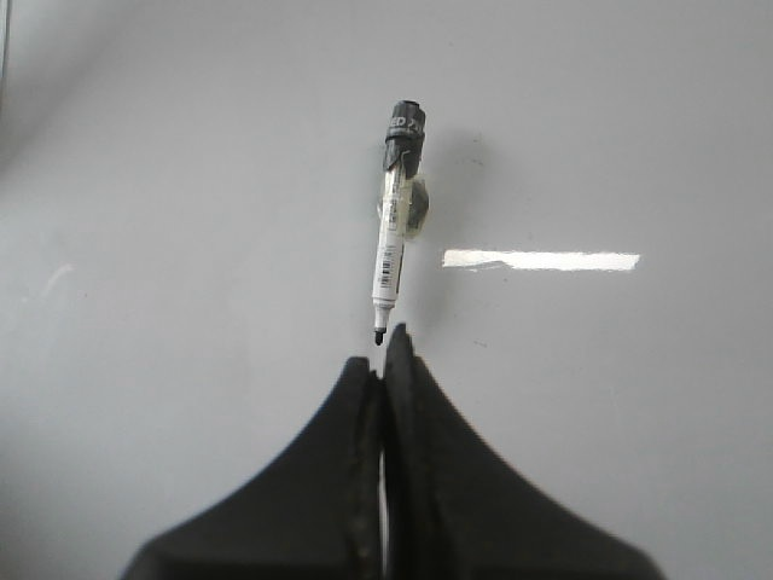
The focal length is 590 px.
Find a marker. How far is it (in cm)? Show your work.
Pixel: (406, 123)
Edges: (374, 322), (410, 101)
Span in pixels = sqrt((410 - 374)**2 + (322 - 101)**2) = 224 px
True span ~ 11.6 cm
Distance = focal length * true span / span in pixels = 590 * 11.6 / 224 = 30.6 cm
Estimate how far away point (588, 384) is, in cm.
34.5
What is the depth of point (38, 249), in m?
0.36
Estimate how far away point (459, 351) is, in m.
0.35
